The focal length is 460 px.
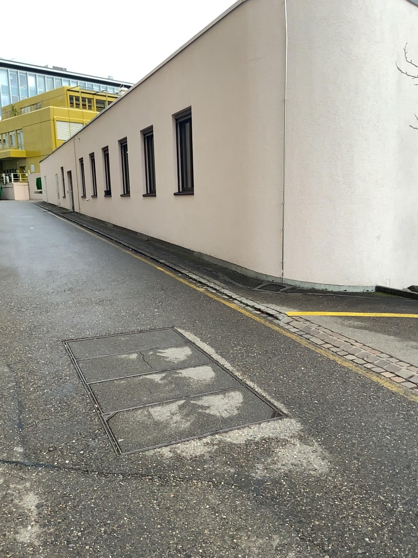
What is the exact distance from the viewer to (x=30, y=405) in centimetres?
330

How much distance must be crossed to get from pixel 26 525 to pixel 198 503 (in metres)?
0.81

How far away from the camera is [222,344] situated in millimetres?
4680

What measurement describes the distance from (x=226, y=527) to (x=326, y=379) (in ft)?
6.30

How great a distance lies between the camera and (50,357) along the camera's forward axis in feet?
13.9

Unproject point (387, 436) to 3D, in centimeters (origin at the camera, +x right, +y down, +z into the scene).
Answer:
(114, 103, 294)

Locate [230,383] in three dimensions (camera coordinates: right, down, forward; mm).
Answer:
(183, 894, 3748)

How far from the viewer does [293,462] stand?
2.67 meters

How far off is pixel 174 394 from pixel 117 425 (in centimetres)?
58

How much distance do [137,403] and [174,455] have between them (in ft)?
2.42

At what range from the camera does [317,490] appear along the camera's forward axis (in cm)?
242

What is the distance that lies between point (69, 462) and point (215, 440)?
87 centimetres

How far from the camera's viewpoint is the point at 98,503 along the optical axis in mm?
2299

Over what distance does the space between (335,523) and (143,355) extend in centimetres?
248

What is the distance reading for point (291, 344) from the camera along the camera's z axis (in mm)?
4703

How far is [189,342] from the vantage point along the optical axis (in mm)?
4723

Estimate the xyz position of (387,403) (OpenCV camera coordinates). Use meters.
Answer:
(1.31, 0.95, 3.38)

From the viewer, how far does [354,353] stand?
4426 millimetres
